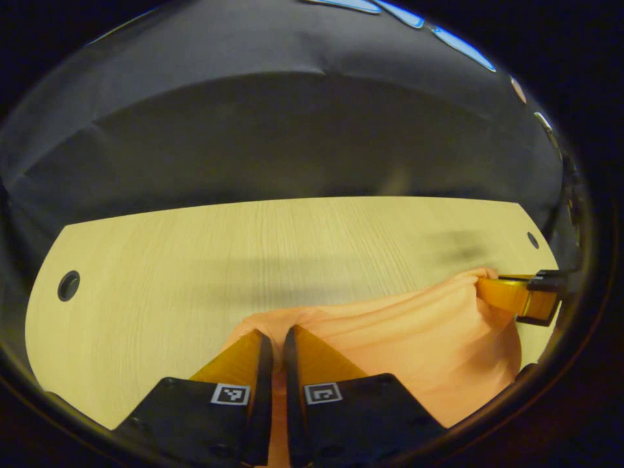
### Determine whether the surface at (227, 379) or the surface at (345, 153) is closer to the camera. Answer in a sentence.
In this photo, of the surface at (227, 379) and the surface at (345, 153), the one closer to the camera is the surface at (227, 379).

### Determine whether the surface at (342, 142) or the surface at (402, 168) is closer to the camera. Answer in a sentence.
In this photo, of the surface at (342, 142) and the surface at (402, 168), the one closer to the camera is the surface at (342, 142).

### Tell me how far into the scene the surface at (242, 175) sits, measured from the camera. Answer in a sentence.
The distance from the camera to the surface at (242, 175) is 30.0 centimetres.

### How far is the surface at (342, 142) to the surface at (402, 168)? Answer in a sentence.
As the crow flies, the surface at (342, 142) to the surface at (402, 168) is 12.7 centimetres.

